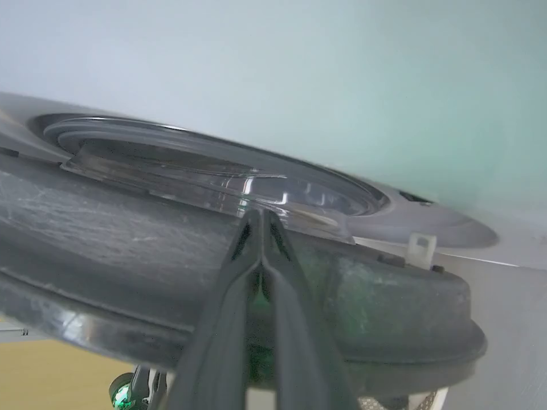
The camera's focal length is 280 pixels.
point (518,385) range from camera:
0.453 m
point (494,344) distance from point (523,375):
0.056 m
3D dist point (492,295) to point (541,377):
0.135 m
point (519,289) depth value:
0.482 m
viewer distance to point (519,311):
0.476 m
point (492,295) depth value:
0.501 m
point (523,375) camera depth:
0.455 m
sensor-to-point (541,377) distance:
0.443 m
